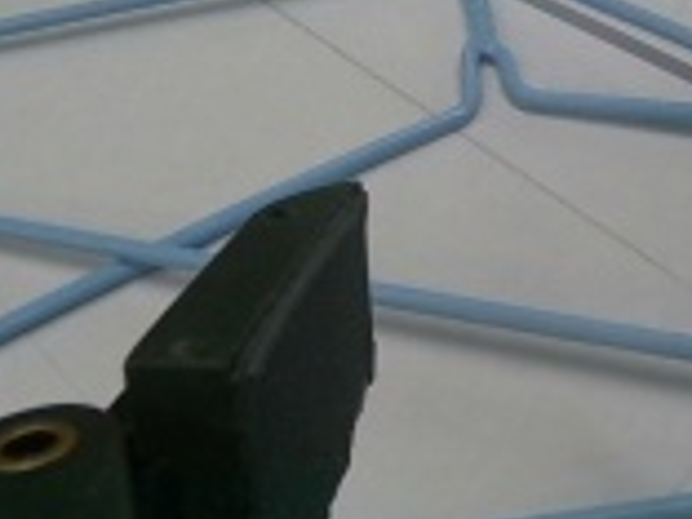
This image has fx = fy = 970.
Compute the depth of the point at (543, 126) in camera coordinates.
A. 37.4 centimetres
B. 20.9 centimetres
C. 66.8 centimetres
B. 20.9 centimetres
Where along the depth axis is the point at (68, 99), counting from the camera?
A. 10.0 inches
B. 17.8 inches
A. 10.0 inches
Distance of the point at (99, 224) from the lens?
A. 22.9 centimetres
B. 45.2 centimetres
A. 22.9 centimetres
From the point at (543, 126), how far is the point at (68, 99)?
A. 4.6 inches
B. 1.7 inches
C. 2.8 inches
A. 4.6 inches
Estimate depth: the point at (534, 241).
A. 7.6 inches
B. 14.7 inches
A. 7.6 inches
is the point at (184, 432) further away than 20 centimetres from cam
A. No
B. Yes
A. No
